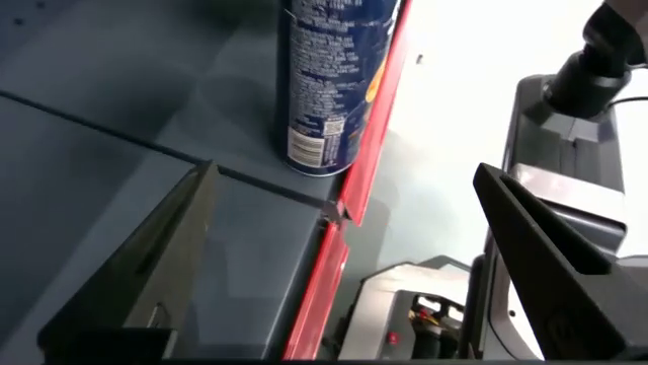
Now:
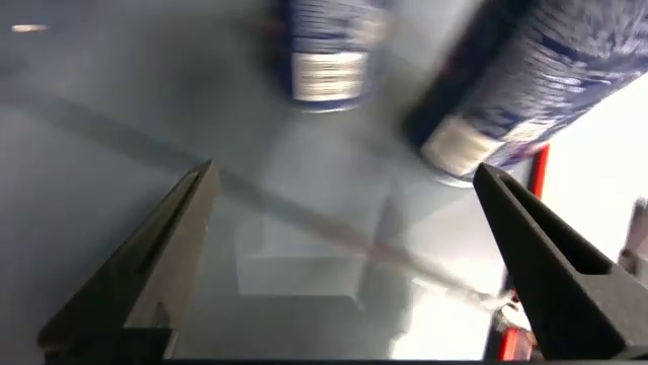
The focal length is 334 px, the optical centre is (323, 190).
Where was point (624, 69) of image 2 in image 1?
[344, 31]
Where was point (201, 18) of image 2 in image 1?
[121, 32]
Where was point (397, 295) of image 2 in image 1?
[256, 206]
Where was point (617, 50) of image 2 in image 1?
[332, 18]
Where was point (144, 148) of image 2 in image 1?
[69, 119]
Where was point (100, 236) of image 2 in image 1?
[28, 178]
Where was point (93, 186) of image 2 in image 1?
[25, 145]
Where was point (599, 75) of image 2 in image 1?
[334, 35]
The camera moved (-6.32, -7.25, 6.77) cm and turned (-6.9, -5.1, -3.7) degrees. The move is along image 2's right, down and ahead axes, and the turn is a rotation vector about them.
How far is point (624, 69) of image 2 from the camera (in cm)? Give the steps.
Same point in image 1: (344, 31)
Lens distortion: small
Without the rotation = (344, 31) rotated by (6.9, 5.1, 3.7) degrees = (389, -21)
Parallax in x = 389 - 624 = -235 px
Pixels from centre = 389 - 323 = 66 px
Depth = (focal length × move right - pixels from centre × move ahead) / parallax = (334 × (-6.32) - 66 × 6.77) / (-235) = (-2110.88 - 446.82) / (-235) = -2557.7 / (-235) = 10.9 cm
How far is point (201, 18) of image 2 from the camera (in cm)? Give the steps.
Same point in image 1: (121, 32)
Lens distortion: small
Without the rotation = (121, 32) rotated by (6.9, 5.1, 3.7) degrees = (159, -24)
Parallax in x = 159 - 201 = -42 px
Pixels from centre = 159 - 323 = -164 px
Depth = (focal length × move right - pixels from centre × move ahead) / parallax = (334 × (-6.32) - (-164) × 6.77) / (-42) = (-2110.88 - (-1110.28)) / (-42) = -1000.6 / (-42) = 23.8 cm
